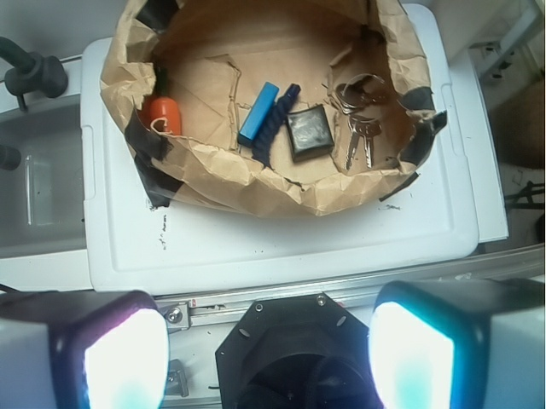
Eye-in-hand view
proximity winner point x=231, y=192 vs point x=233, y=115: point x=231, y=192
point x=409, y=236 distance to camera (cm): 30
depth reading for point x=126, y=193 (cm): 31
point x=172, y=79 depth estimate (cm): 31
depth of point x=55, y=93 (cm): 33
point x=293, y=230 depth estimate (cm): 31
